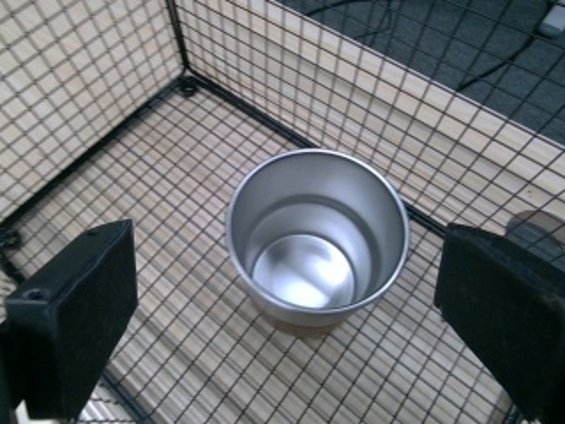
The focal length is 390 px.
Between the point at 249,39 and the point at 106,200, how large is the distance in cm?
18.0

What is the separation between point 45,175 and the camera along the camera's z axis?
0.28 metres

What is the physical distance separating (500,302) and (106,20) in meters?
0.41

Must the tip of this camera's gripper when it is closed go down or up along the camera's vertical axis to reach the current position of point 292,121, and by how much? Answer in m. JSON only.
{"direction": "up", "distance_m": 0.078}

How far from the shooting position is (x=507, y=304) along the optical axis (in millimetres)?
74

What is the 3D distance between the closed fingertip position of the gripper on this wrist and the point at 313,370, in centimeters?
14.1

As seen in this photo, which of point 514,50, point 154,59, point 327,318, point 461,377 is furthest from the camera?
point 514,50

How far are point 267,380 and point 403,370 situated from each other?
3.07 inches

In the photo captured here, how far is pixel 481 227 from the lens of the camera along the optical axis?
26.7 cm

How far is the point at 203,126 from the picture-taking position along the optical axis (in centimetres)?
30.0

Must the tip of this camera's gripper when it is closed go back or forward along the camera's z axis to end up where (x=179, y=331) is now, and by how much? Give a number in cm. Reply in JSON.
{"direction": "forward", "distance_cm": 11.9}

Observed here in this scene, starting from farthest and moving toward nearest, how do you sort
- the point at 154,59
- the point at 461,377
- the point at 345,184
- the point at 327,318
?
the point at 154,59 → the point at 461,377 → the point at 345,184 → the point at 327,318

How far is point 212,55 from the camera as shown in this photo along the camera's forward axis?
0.34 m

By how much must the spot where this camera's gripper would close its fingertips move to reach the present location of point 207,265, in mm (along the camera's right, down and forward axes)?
(-49, 29, 138)

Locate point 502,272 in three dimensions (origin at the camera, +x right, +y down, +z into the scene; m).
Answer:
(0.041, 0.011, 0.075)

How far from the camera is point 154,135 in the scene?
0.975 ft

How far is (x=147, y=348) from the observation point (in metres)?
0.23

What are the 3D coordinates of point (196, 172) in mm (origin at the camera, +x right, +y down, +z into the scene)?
(-64, -30, 283)

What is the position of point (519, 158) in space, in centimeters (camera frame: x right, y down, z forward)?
(17.0, -3.9, 29.1)

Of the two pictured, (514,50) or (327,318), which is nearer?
(327,318)

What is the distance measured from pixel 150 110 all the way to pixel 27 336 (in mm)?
279

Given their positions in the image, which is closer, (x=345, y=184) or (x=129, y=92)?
(x=345, y=184)

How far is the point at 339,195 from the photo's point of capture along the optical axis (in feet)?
0.68

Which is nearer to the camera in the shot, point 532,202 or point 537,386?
point 537,386

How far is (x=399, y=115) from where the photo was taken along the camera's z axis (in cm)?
30.8

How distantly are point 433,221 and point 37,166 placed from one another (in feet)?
0.96
